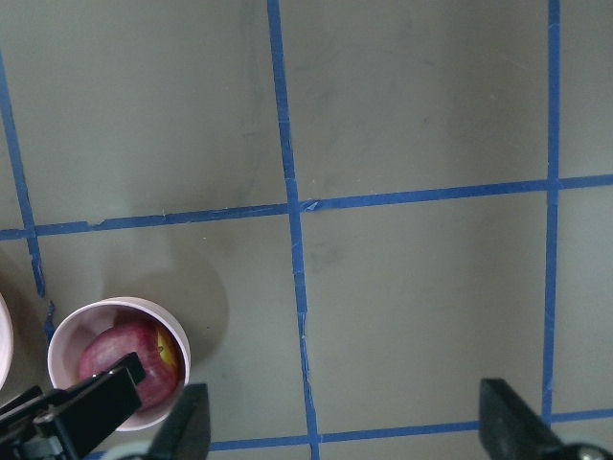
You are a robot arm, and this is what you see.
How far are you from the apple? Measure from the fingertips. (in mm) Number only.
266
Do you know how far the fingertips are from the bowl at 75,333 (mm)? Number only.
314
